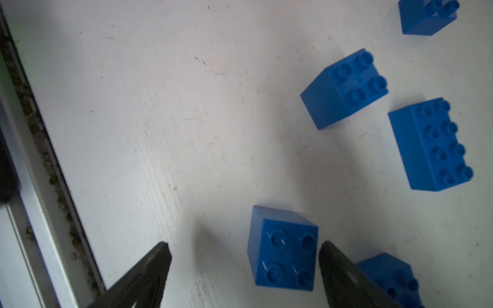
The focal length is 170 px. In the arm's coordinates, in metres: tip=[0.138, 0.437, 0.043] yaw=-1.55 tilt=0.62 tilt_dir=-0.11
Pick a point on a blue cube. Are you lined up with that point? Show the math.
Blue cube: pixel (283, 248)
Spot straight below the gripper: (242, 233)
Offset right in the image ~ 0.019 m
Offset up in the image ~ 0.003 m
Image right, in the arm's axes = (cos(yaw), sin(yaw)) = (cos(-1.55), sin(-1.55)) = (0.021, -1.000)
Image up, in the arm's axes = (-sin(yaw), cos(yaw)) = (1.000, 0.021)
Move = offset right * image right + offset up * image up = 0.019 * (0.021, -1.000) + 0.003 * (1.000, 0.021) = (0.003, -0.019) m
Target = tip + move = (0.138, 0.437) + (0.003, -0.019) = (0.141, 0.418) m
Length of the move = sqrt(0.003**2 + (-0.019)**2) = 0.019 m
Lined up (within 0.02 m)? 0.019 < 0.02, so yes
